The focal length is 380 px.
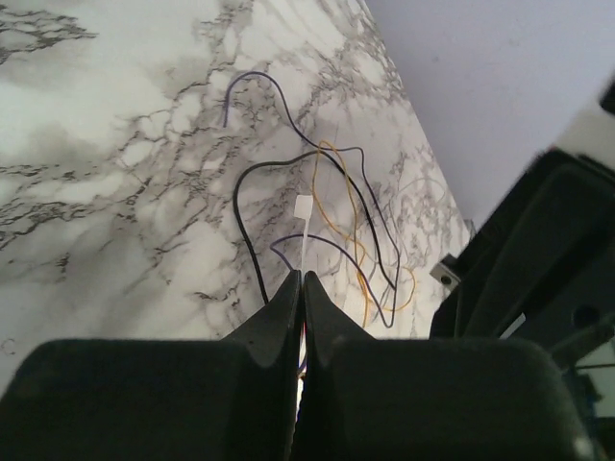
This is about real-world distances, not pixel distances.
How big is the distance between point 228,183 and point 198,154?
0.079 ft

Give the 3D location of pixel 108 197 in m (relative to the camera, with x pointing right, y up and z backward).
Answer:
(-0.085, 0.015, -0.160)

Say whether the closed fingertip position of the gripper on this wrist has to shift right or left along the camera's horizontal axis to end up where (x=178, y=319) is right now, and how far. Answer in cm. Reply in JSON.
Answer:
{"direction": "left", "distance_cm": 5.2}

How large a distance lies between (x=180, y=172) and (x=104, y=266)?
0.217 feet

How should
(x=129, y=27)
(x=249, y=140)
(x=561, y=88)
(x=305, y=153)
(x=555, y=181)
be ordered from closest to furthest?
(x=555, y=181) → (x=129, y=27) → (x=249, y=140) → (x=305, y=153) → (x=561, y=88)

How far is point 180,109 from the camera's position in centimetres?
21.0

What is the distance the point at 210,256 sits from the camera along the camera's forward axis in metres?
0.196

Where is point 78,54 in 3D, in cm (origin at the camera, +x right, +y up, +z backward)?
(-10.4, 8.1, -16.9)

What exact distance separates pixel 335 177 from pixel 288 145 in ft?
0.210

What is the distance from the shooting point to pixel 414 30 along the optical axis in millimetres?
675

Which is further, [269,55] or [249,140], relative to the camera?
[269,55]

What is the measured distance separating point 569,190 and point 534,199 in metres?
0.012

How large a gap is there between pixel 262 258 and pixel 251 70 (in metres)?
0.146

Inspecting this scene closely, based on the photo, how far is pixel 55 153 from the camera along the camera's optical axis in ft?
0.485

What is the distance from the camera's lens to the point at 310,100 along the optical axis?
0.344m

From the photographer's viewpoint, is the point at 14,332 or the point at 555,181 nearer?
the point at 14,332

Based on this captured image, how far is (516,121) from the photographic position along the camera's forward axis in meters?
0.669

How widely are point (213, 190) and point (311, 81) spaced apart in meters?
0.199

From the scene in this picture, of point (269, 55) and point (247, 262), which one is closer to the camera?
point (247, 262)

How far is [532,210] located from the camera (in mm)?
149

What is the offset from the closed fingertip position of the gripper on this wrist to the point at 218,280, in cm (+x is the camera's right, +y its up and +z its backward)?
(-4.0, -0.8, -4.6)

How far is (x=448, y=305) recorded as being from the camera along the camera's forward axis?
20.2 cm

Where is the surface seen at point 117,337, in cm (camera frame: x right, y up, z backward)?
(-7.4, -4.1, -14.6)

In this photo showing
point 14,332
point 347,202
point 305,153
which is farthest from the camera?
point 347,202

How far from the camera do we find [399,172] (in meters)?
0.482

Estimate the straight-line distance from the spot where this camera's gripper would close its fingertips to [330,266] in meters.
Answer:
0.137

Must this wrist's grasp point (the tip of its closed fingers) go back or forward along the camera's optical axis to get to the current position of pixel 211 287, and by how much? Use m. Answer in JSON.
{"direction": "forward", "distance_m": 0.041}
